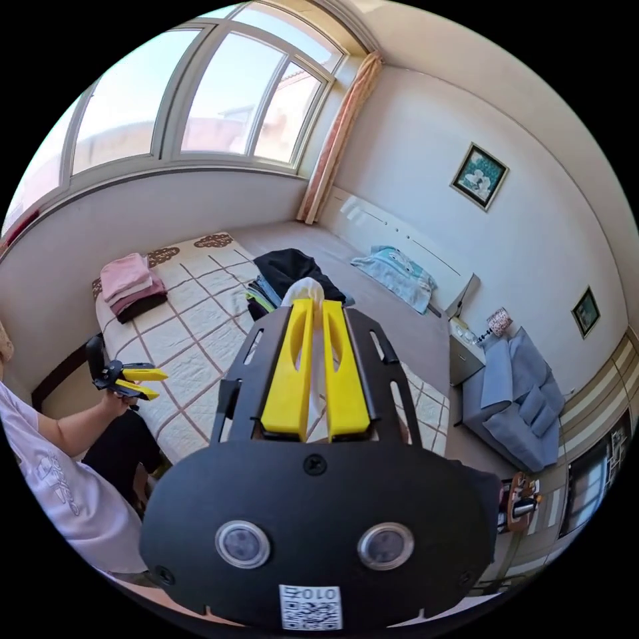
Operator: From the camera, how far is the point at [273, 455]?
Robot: 46mm.
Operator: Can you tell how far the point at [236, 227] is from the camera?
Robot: 1409mm.
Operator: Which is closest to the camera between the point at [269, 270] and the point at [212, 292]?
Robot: The point at [269, 270].
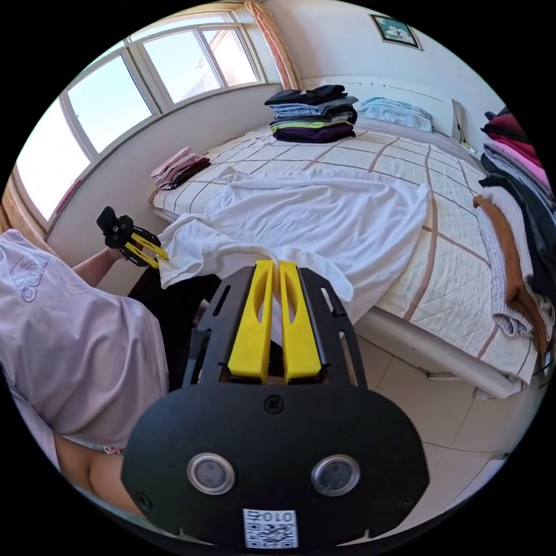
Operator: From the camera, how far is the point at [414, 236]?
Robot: 226mm.
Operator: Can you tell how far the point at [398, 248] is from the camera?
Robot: 229mm.
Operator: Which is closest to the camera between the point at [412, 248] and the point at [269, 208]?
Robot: The point at [412, 248].
